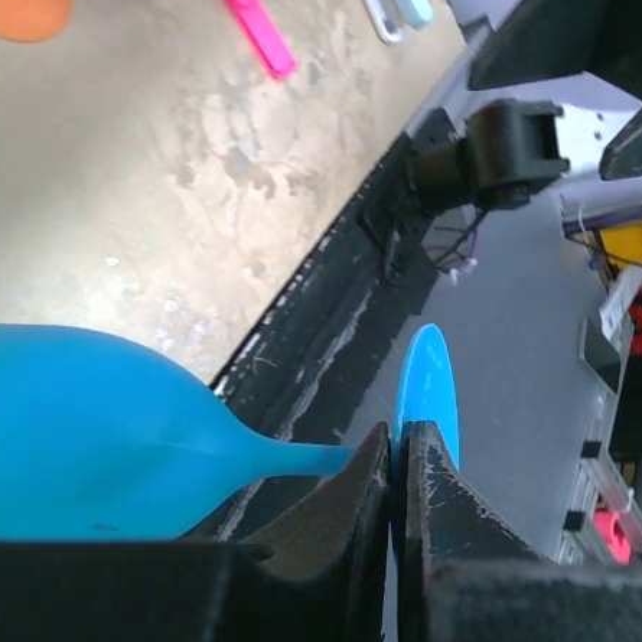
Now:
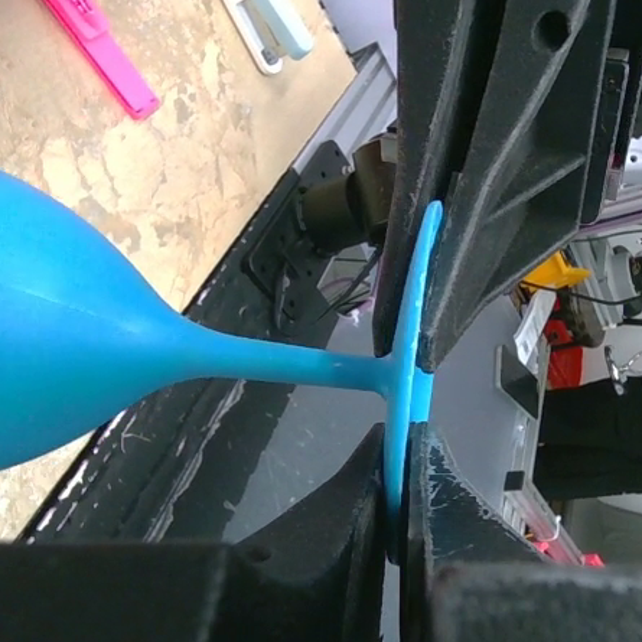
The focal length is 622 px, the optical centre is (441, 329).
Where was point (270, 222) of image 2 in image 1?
[384, 181]
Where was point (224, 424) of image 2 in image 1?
[337, 360]
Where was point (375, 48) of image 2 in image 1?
[484, 20]
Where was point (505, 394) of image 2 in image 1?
[588, 366]
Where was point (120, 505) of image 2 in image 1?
[251, 418]
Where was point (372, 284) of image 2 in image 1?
[470, 249]
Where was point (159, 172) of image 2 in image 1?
[293, 128]
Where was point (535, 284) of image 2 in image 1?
[624, 260]
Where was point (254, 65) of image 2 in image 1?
[376, 34]
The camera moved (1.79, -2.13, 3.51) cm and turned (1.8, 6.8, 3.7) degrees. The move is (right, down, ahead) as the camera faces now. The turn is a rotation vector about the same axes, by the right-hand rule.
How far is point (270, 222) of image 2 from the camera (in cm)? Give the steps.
Same point in image 1: (384, 181)
Lens distortion: small
Corrected for the turn = (384, 181) rotated by (-1.8, -6.8, -3.7) degrees = (300, 205)
Shift in x = 300 − 270 = 30 px
Pixels from centre = 300 − 441 = -141 px
Depth = (focal length × move right − pixels from centre × move ahead) / shift = (622 × 1.79 − (-141) × 3.51) / 30 = (1113.38 − (-494.91)) / 30 = 1608.29 / 30 = 53.6 cm
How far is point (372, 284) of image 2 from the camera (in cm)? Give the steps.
Same point in image 1: (470, 249)
Lens distortion: small
Corrected for the turn = (470, 249) rotated by (-1.8, -6.8, -3.7) degrees = (392, 269)
Shift in x = 392 − 372 = 20 px
Pixels from centre = 392 − 441 = -49 px
Depth = (focal length × move right − pixels from centre × move ahead) / shift = (622 × 1.79 − (-49) × 3.51) / 20 = (1113.38 − (-171.99)) / 20 = 1285.37 / 20 = 64.3 cm
